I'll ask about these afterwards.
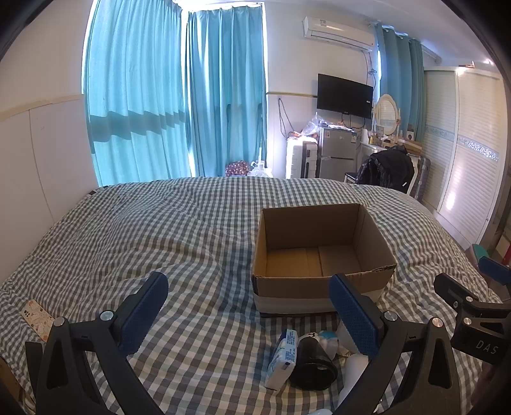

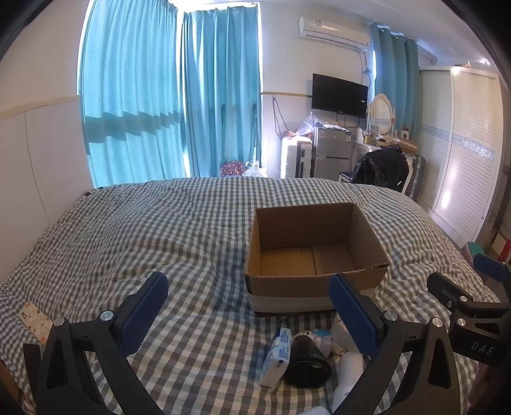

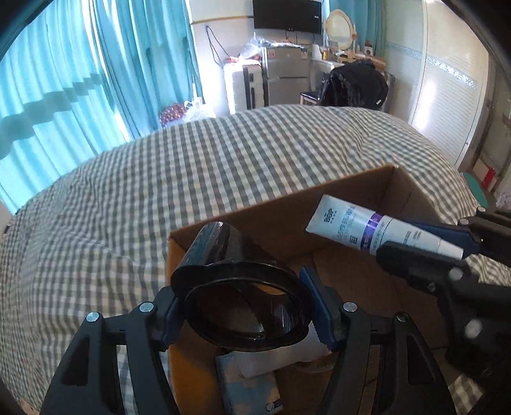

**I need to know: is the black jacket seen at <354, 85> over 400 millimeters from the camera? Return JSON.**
{"result": true}

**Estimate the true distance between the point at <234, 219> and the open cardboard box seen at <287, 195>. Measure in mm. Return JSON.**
{"result_mm": 44}

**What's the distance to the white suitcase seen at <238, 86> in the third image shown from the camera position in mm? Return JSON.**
{"result_mm": 1320}

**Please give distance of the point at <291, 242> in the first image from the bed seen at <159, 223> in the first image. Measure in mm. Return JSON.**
{"result_mm": 322}

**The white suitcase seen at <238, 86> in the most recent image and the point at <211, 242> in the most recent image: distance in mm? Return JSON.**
{"result_mm": 1642}

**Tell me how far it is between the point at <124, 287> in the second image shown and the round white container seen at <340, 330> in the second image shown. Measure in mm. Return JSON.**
{"result_mm": 347}

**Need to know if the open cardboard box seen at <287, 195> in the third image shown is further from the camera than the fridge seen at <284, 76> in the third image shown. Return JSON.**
{"result": false}

